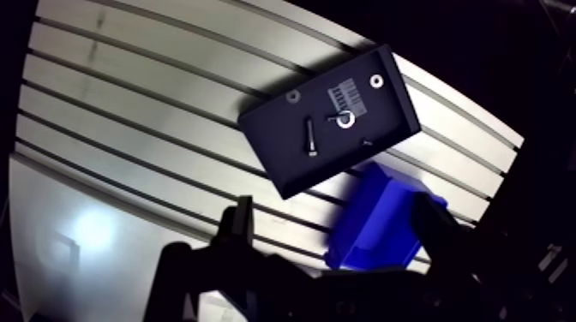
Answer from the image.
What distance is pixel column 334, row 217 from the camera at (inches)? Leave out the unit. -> 19.0
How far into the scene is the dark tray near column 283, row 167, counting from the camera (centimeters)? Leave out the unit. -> 44.5
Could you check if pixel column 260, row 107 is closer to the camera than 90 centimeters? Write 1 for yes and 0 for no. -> 1
